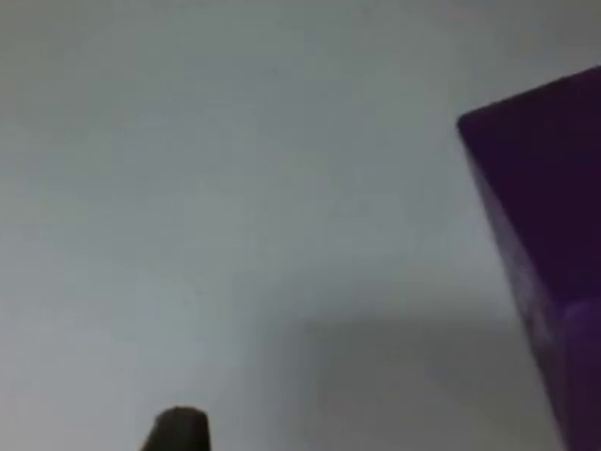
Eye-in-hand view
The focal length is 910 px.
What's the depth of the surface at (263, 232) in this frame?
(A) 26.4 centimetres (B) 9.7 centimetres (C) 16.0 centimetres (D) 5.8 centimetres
(C)
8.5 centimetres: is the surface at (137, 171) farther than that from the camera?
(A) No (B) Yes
(B)
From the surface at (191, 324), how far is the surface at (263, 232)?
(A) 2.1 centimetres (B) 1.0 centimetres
(A)
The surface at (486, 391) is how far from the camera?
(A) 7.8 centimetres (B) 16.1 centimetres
(B)
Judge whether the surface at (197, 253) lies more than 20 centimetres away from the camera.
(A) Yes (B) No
(B)
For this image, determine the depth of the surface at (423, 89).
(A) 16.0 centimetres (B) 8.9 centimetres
(A)
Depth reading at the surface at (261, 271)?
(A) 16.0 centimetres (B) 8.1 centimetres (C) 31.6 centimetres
(A)
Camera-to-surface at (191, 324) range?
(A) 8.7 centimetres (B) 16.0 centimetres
(B)
